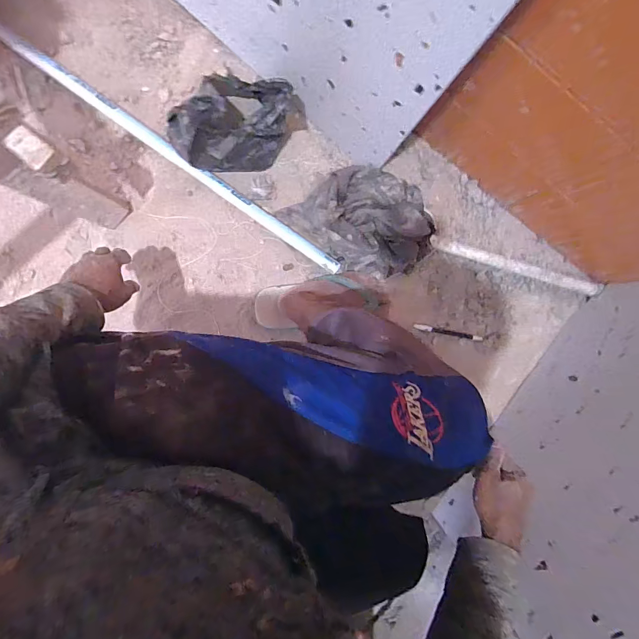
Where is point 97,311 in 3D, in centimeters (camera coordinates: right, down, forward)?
(-28.0, -1.0, 48.3)

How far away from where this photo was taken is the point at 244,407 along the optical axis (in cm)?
33.0

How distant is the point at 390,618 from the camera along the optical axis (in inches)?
30.09

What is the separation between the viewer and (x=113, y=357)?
0.37 meters

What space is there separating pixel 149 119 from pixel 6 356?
23.76 inches

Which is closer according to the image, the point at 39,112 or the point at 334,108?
the point at 334,108

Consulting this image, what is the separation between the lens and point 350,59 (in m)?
0.58

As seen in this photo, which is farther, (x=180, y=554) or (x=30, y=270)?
(x=30, y=270)

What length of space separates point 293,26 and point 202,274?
0.45 m

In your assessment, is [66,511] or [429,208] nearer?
[66,511]

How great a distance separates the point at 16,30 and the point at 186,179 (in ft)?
1.38

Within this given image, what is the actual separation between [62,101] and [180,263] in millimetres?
400

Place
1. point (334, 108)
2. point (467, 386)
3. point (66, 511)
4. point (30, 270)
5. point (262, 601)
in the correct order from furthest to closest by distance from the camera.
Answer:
point (30, 270), point (334, 108), point (467, 386), point (262, 601), point (66, 511)

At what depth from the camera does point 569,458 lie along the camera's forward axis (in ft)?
2.04

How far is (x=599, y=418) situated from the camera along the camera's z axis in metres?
0.62

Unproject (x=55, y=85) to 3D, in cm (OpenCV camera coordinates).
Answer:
(-52.4, -46.4, 76.1)

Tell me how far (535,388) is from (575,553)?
1.138 feet

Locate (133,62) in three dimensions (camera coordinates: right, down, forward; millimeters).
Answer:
(-372, -516, 769)

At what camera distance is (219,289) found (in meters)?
0.78

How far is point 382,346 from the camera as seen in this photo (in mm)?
381

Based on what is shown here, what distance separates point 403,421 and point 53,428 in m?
0.30

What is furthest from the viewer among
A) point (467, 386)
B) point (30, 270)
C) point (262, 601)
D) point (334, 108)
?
point (30, 270)

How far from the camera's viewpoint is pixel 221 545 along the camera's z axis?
184 millimetres
